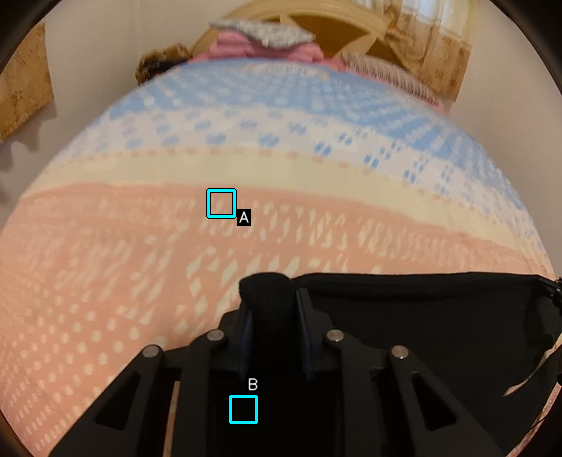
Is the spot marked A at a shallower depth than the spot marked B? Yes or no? no
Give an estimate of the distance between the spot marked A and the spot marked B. The direct distance between the spot marked A and the spot marked B works out to 17.3 centimetres.
